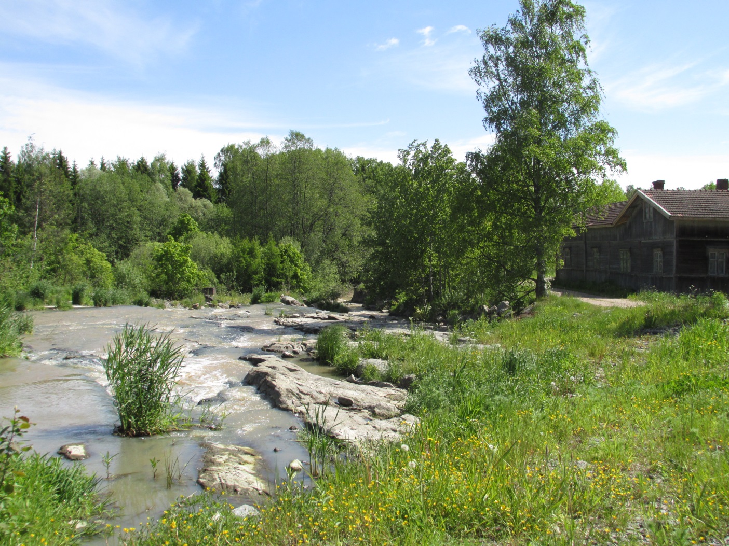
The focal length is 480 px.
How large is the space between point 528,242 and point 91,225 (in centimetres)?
4258

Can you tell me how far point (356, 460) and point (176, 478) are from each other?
230 cm

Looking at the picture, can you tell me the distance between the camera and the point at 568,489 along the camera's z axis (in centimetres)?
430

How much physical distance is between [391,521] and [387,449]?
65.2 inches

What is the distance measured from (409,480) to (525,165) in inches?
758

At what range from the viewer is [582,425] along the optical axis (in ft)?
20.2

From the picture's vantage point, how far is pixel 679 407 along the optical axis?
650 centimetres

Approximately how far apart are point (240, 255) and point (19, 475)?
33108 mm

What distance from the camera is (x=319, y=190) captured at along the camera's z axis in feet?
148

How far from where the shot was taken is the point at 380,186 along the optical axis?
29.8m

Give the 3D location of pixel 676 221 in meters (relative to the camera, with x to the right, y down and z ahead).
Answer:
(14.21, -2.34, 22.03)

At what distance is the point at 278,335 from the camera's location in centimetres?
1920

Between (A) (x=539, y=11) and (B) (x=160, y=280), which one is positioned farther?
(B) (x=160, y=280)

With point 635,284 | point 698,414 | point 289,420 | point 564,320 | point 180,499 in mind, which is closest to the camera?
point 180,499

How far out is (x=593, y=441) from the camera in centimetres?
561

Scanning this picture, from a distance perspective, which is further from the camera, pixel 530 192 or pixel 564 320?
pixel 530 192

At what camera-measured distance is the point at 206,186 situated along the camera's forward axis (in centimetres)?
7256

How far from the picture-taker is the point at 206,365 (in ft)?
42.8

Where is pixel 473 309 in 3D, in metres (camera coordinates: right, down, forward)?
(5.34, 1.77, 23.64)

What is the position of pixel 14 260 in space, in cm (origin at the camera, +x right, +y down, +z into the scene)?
(-1840, -68, 2544)

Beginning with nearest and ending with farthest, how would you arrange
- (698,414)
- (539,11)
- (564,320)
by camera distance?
(698,414), (564,320), (539,11)

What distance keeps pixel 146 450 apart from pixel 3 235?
2297 centimetres

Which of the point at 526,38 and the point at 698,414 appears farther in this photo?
the point at 526,38
